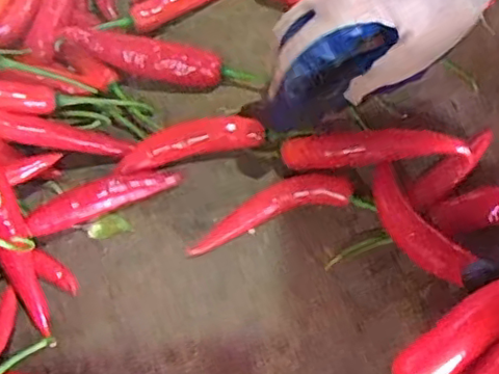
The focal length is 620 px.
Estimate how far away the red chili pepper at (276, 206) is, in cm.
39.6
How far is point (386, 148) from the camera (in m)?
0.38
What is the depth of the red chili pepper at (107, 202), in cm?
40.3
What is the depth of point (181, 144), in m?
0.40
